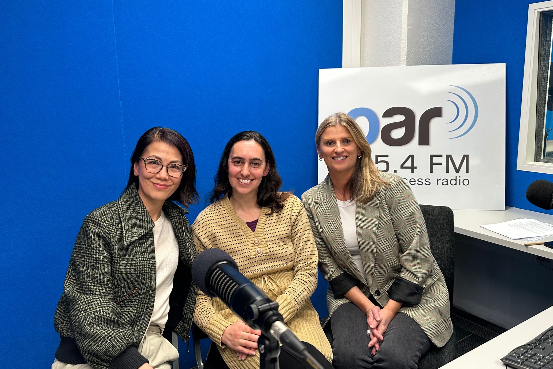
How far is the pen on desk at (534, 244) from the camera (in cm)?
226.6
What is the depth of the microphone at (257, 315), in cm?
83.1
